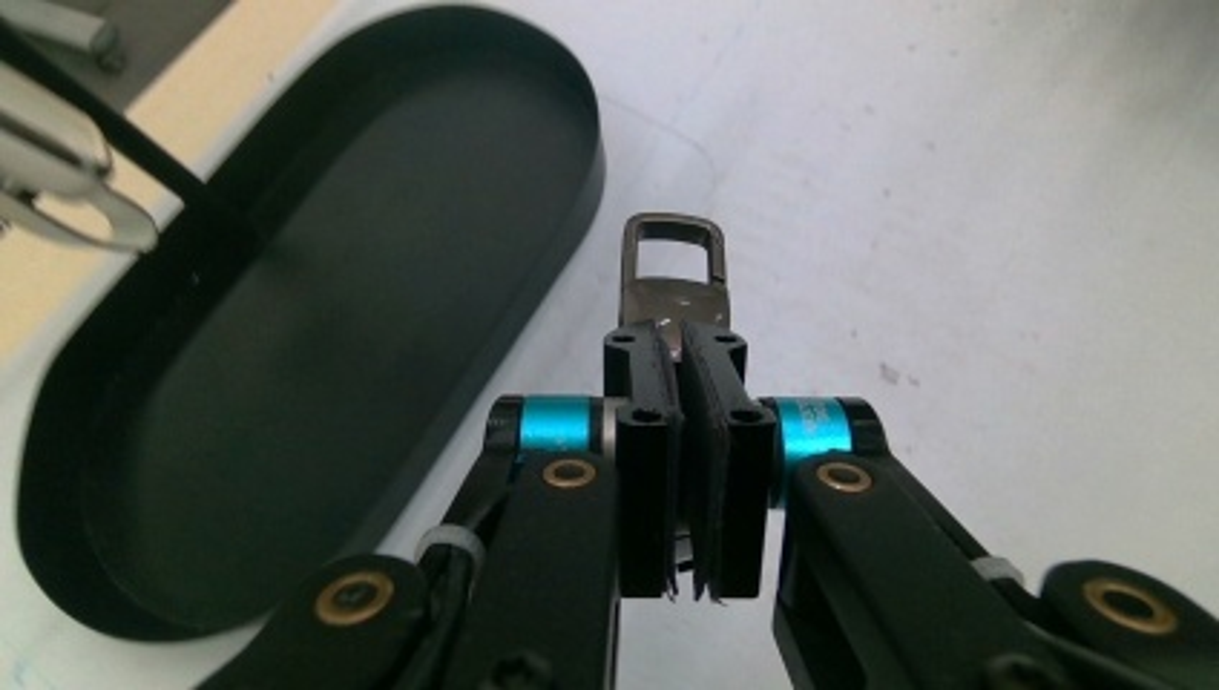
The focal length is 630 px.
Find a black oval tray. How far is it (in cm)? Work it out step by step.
Position in the image: (268, 375)
Edge pixels: (81, 619), (546, 37)
Size in the image = √((546 − 81)² + (619 − 37)²) = 745 px
Physical size ≈ 29.7 cm
Distance = focal length × physical size ÷ size in the image = 630 × 29.7 ÷ 745 = 25.1 cm
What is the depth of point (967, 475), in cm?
23.3
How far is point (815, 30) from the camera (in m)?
0.305
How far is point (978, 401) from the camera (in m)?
0.242
